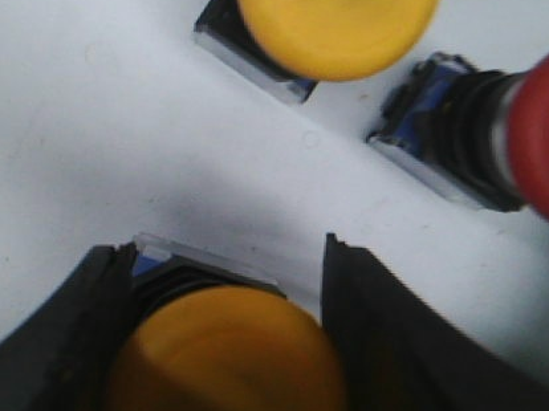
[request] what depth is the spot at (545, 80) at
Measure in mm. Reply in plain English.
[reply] The distance from the camera to the spot at (545, 80) is 127 mm.
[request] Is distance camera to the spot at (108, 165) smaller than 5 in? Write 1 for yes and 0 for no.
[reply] 0
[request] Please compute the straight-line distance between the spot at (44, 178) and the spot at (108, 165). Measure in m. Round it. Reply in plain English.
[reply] In the real scene, the spot at (44, 178) and the spot at (108, 165) are separated by 0.02 m, point to point.
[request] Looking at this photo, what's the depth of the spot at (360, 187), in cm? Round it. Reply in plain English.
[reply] Looking through the camera, the spot at (360, 187) is about 20 cm away.
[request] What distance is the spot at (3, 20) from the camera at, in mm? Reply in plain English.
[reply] The range from the camera to the spot at (3, 20) is 172 mm.
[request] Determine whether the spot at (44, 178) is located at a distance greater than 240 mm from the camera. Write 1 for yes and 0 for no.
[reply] 0
